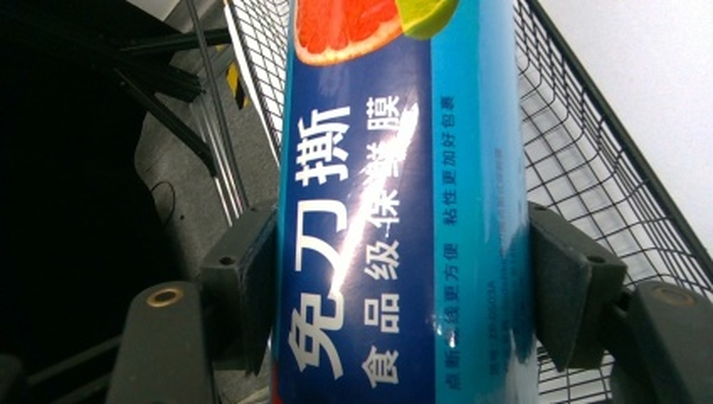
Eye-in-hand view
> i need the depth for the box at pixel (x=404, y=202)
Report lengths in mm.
67
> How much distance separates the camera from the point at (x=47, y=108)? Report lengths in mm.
1283
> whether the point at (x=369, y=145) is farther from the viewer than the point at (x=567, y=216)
no
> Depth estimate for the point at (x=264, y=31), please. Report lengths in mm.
288
